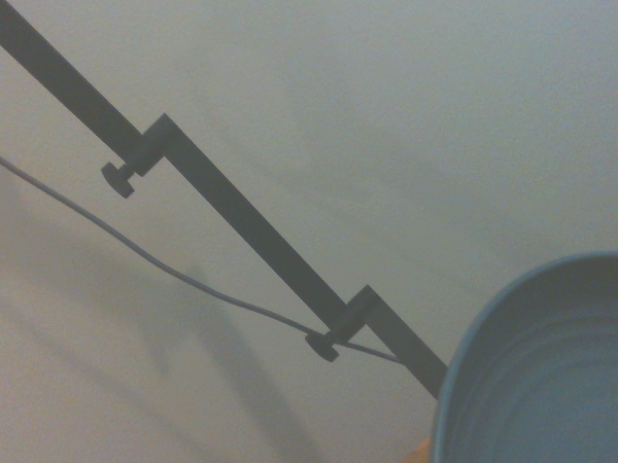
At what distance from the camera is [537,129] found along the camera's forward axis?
2.341 feet

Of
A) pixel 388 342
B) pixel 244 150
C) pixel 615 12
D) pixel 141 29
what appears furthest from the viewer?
pixel 615 12

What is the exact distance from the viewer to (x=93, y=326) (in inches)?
25.41

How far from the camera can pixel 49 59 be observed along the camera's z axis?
0.477 metres

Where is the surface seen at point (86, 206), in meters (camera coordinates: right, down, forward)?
(-0.218, -0.025, 0.609)

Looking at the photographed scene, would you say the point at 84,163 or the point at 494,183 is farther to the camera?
the point at 494,183

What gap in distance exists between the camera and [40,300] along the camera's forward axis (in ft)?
2.049

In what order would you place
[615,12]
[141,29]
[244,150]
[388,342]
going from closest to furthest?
[388,342], [141,29], [244,150], [615,12]

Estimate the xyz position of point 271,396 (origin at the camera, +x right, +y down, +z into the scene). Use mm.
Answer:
(-43, 191, 718)

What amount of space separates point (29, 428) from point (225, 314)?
0.771 feet

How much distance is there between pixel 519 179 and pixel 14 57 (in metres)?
0.532

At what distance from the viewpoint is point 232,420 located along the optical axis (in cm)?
71.3

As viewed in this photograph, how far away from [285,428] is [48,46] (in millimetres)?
484

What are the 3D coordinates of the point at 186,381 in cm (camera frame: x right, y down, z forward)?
(-13.5, 16.6, 68.8)

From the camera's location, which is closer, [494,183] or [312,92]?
[312,92]

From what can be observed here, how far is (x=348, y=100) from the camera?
0.651 m

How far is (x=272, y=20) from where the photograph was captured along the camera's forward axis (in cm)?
61.1

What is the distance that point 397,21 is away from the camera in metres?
0.643

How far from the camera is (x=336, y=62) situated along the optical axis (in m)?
0.637

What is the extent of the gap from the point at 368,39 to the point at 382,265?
0.246 metres

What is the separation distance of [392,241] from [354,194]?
73mm

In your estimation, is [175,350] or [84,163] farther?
[175,350]

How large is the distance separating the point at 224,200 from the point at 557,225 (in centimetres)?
43.4
